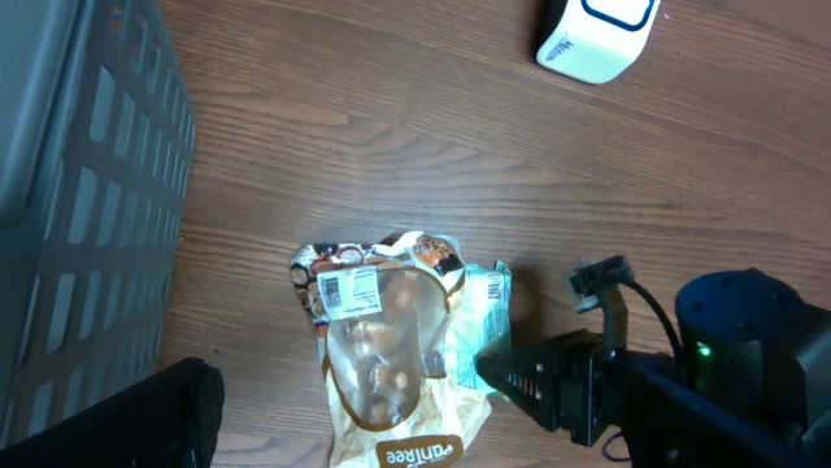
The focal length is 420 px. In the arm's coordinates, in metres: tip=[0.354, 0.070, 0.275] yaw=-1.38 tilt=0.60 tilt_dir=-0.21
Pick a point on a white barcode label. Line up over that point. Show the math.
White barcode label: pixel (348, 293)
Where the gripper would land: (334, 304)
Error right in the image ≈ 0.011 m
Error up in the image ≈ 0.009 m
Image right, in the arm's axes = (cos(yaw), sin(yaw)) = (cos(-1.38), sin(-1.38)) = (0.190, -0.982)
Image up, in the arm's axes = (-sin(yaw), cos(yaw)) = (0.982, 0.190)
Move = error right × image right + error up × image up = 0.011 × (0.190, -0.982) + 0.009 × (0.982, 0.190) = (0.011, -0.009) m
Target = tip + move = (0.354, 0.070) + (0.011, -0.009) = (0.365, 0.061) m
Distance to move = √(0.011² + (-0.009)²) = 0.014 m
Lined up already (within 0.02 m)? 0.014 < 0.02, so yes
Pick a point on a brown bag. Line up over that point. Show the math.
Brown bag: pixel (383, 351)
Where the gripper would land: (334, 304)
Error right in the image ≈ 0.046 m
Error up in the image ≈ -0.043 m
Image right, in the arm's axes = (cos(yaw), sin(yaw)) = (cos(-1.38), sin(-1.38)) = (0.190, -0.982)
Image up, in the arm's axes = (-sin(yaw), cos(yaw)) = (0.982, 0.190)
Move = error right × image right + error up × image up = 0.046 × (0.190, -0.982) + (-0.043) × (0.982, 0.190) = (-0.033, -0.053) m
Target = tip + move = (0.354, 0.070) + (-0.033, -0.053) = (0.321, 0.017) m
Distance to move = √((-0.033)² + (-0.053)²) = 0.062 m
Lined up already (within 0.02 m)? 0.062 ≥ 0.02, so no
